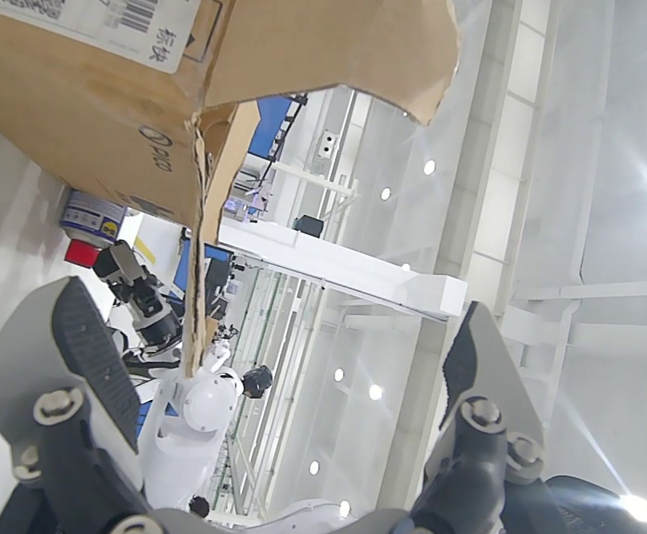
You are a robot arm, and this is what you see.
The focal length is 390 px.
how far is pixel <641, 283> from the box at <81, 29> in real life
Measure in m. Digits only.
5.06
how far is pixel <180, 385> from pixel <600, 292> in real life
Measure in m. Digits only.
5.03
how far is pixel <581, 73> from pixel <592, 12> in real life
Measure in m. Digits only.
0.80
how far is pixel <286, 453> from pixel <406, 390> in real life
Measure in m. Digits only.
2.62
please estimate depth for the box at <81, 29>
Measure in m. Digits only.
0.16
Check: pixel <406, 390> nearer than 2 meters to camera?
No.
